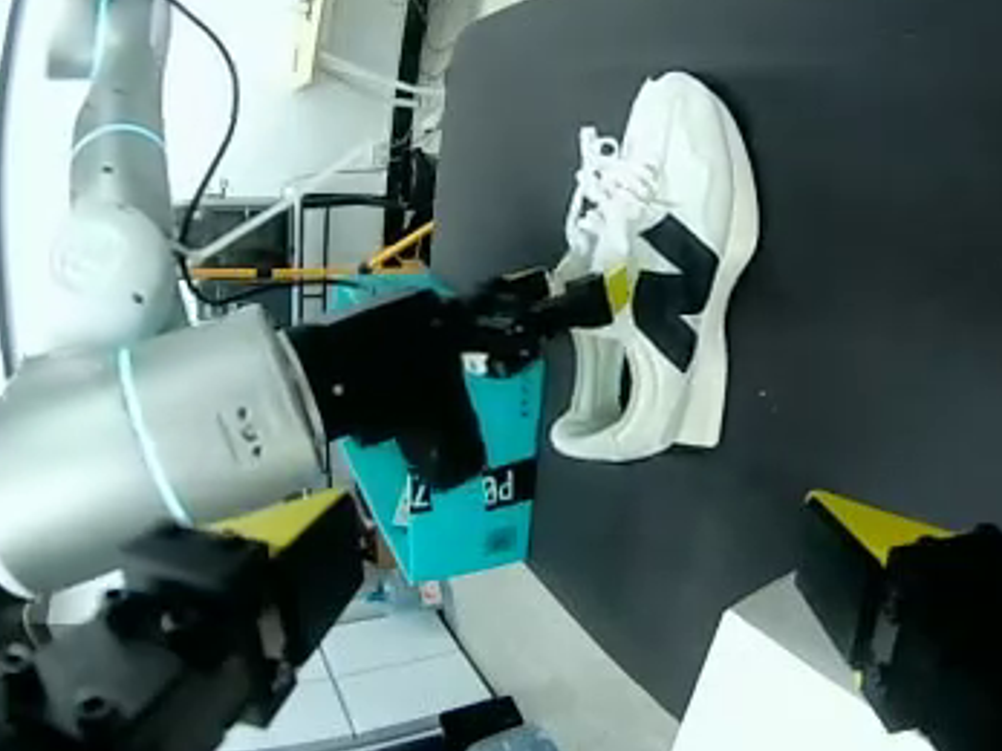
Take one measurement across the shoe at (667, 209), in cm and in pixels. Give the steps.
Real size ~ 27.7 cm
Endpoints: (642, 456), (682, 74)
Size in pixels = sqrt((682 - 642)**2 + (456 - 74)**2) = 384 px
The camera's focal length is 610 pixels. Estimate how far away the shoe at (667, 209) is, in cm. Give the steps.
Distance = focal length * real size / size in pixels = 610 * 27.7 / 384 = 44.0 cm
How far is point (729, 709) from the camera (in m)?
0.248
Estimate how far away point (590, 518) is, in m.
0.605
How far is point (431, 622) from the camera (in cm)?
314.6
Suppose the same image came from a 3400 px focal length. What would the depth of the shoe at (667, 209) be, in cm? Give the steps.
Distance = focal length * real size / size in pixels = 3400 * 27.7 / 384 = 245.3 cm
